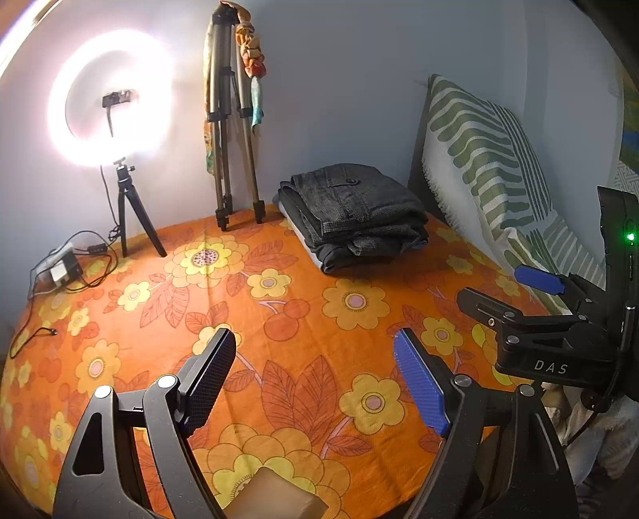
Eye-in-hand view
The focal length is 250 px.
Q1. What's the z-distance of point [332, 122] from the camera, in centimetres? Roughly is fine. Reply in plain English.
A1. Point [332, 122] appears at a camera distance of 54 cm.

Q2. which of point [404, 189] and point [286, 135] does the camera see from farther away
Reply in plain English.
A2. Between point [286, 135] and point [404, 189], the one that lies farther from the camera is point [286, 135].

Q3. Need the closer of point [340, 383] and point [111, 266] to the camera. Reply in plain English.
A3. In the depth comparison of point [340, 383] and point [111, 266], the closer one is point [340, 383].

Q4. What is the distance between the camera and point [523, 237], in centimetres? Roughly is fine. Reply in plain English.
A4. Looking through the camera, point [523, 237] is about 44 cm away.

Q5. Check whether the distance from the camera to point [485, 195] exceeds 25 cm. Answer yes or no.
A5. yes

